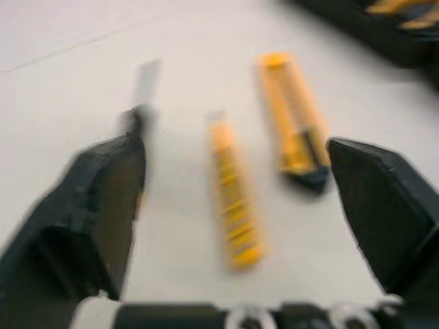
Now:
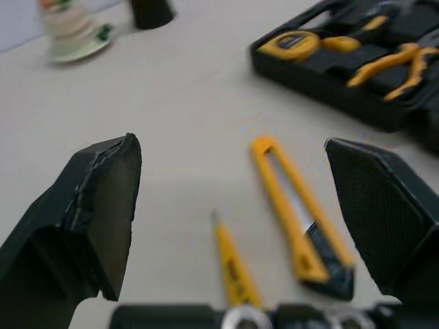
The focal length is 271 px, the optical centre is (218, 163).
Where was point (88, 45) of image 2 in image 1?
out of view
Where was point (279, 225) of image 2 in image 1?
[270, 128]
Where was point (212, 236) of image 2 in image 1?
[206, 129]
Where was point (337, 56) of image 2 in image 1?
out of view
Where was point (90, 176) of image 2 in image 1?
on the gripper
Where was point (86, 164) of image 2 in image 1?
on the gripper
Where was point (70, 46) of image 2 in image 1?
out of view
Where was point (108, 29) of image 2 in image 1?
out of view
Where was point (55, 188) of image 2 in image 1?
on the gripper
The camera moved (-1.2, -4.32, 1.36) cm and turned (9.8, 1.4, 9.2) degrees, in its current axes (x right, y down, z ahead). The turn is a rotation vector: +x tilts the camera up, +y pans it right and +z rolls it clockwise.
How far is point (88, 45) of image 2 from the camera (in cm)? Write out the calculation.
Match in image 1: out of view, so can't triangulate
Depth by eye: about 48.0 cm
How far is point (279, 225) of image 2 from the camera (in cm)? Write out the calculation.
Match in image 1: (270, 128)
Lens distortion: small
Without the rotation = (270, 128) rotated by (-9.8, -1.4, -9.2) degrees = (260, 167)
Shift in y = 167 - 225 = -58 px
Pixels from centre = 167 - 163 = 4 px
Depth = (focal length * move down - pixels from centre * move ahead) / shift = (271 * (-4.32) - 4 * 1.36) / (-58) = (-1170.72 - 5.44) / (-58) = -1176.16 / (-58) = 20.3 cm
